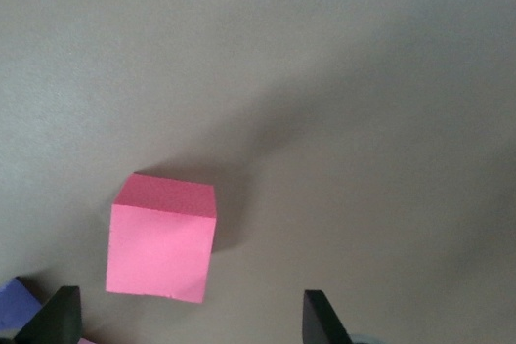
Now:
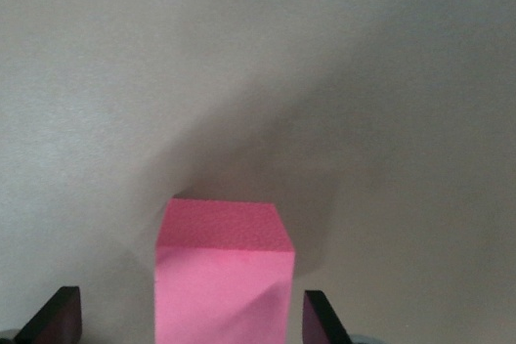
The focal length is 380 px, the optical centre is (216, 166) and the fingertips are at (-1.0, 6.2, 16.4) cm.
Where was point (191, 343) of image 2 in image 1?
[133, 282]
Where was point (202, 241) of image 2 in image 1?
[149, 204]
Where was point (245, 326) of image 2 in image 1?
[175, 272]
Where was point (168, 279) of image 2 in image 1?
[120, 230]
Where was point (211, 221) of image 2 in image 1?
[160, 192]
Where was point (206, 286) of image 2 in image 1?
[148, 238]
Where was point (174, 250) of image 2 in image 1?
[126, 208]
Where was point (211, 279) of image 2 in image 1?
[153, 233]
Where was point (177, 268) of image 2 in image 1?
[127, 222]
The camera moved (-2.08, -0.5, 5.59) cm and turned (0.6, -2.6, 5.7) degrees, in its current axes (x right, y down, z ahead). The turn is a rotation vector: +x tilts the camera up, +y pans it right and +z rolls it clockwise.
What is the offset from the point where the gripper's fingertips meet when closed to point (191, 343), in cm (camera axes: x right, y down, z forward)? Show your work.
Match in image 1: (133, 282)
Lens distortion: small
Corrected for the turn = (133, 282) rotated by (-0.6, 2.6, -5.7) degrees = (163, 292)
Disparity in y = 292 - 343 = -51 px
Pixels from centre = 292 - 166 = 126 px
Depth = (focal length · move down - pixels from centre · move ahead) / disparity = (380 · (-0.5) - 126 · 5.59) / (-51) = (-190 - 704.34) / (-51) = -894.34 / (-51) = 17.5 cm
Right of the camera = (x - centre x) · depth / focal length = (191 - 216) · 17.5 / 380 = -1.2 cm
Down from the camera = (y - centre y) · depth / focal length = (343 - 166) · 17.5 / 380 = 8.2 cm
From the fingertips = (right, down, depth) - fingertips = (-1.2, 8.2, 17.5) - (-1.0, 6.2, 16.4) = (-0.2, 2.0, 1.1) cm
Between the fingers? no
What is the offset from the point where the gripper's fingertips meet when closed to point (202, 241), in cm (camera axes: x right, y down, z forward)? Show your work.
Match in image 1: (149, 204)
Lens distortion: small
Corrected for the turn = (149, 204) rotated by (-0.6, 2.6, -5.7) degrees = (171, 213)
Disparity in x = 171 - 202 = -31 px
Pixels from centre = 171 - 216 = -45 px
Depth = (focal length · move right - pixels from centre · move ahead) / disparity = (380 · (-2.08) - (-45) · 5.59) / (-31) = (-790.4 - (-251.55)) / (-31) = -538.85 / (-31) = 17.4 cm
Right of the camera = (x - centre x) · depth / focal length = (202 - 216) · 17.4 / 380 = -0.6 cm
Down from the camera = (y - centre y) · depth / focal length = (241 - 166) · 17.4 / 380 = 3.4 cm
From the fingertips = (right, down, depth) - fingertips = (-0.6, 3.4, 17.4) - (-1.0, 6.2, 16.4) = (0.4, -2.8, 1.0) cm
Between the fingers? no
